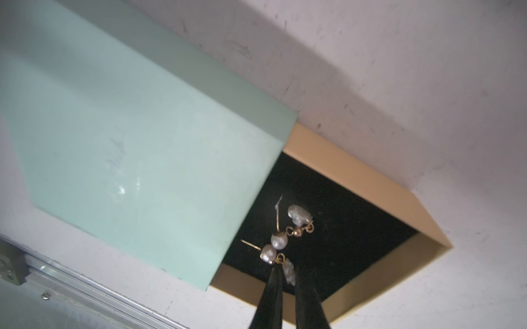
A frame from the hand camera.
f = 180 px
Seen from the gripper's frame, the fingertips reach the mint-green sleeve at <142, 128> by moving 5 cm to the left, 7 cm up and 0 cm back.
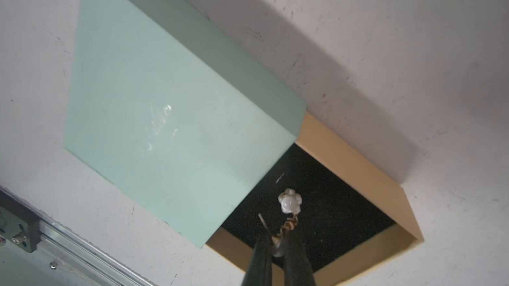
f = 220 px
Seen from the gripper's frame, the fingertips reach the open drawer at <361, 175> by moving 4 cm to the right, 2 cm up and 1 cm forward.
